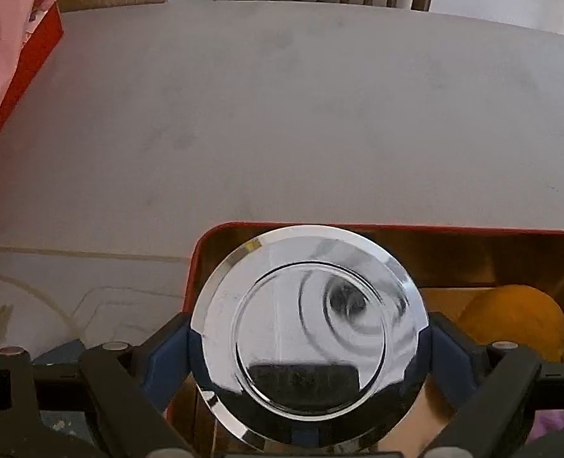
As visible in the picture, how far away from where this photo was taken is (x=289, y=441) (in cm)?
11.8

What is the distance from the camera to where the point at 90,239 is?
0.885 feet

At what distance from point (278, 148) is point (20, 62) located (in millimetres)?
241

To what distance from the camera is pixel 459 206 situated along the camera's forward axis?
28.5 cm

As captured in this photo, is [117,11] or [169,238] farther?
[117,11]

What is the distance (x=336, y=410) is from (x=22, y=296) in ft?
0.679

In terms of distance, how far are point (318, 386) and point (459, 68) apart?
0.344 metres

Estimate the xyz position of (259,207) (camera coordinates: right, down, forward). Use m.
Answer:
(-0.014, -0.013, 0.284)

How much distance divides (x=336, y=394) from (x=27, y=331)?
191 mm

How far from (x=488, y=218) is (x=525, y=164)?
67 mm

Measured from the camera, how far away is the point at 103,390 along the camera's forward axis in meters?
0.081

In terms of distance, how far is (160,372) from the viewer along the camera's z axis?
4.32 inches

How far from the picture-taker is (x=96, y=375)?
8.6 cm

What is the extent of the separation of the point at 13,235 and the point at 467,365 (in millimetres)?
275

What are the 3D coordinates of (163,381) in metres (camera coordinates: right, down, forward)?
(-0.029, 0.038, 0.111)

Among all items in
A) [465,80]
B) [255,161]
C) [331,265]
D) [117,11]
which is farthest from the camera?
[117,11]

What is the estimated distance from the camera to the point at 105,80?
14.42 inches

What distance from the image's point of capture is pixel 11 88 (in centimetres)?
33.9

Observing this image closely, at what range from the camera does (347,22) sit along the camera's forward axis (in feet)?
1.370

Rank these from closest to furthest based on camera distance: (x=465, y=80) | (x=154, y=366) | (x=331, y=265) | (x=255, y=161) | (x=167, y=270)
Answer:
(x=154, y=366) → (x=331, y=265) → (x=167, y=270) → (x=255, y=161) → (x=465, y=80)

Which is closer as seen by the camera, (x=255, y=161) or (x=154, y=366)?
(x=154, y=366)

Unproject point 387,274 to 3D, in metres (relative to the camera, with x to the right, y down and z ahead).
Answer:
(0.031, 0.013, 0.136)

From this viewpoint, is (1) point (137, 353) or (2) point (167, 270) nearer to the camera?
(1) point (137, 353)
